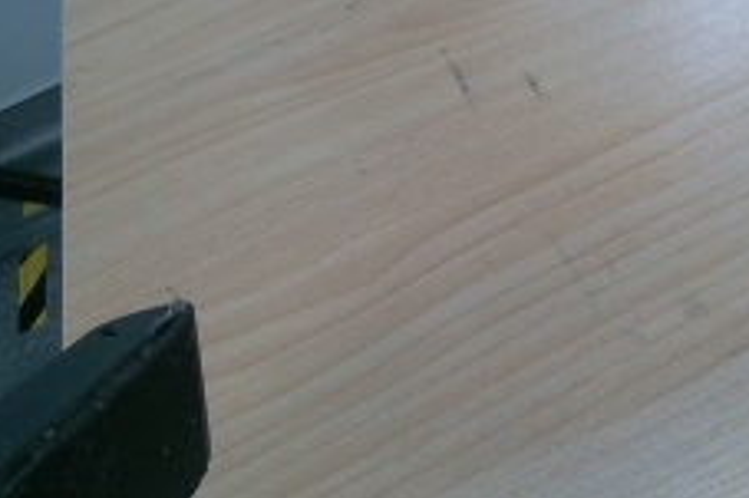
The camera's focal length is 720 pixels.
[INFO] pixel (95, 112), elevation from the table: 0 millimetres
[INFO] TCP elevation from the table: 60 millimetres
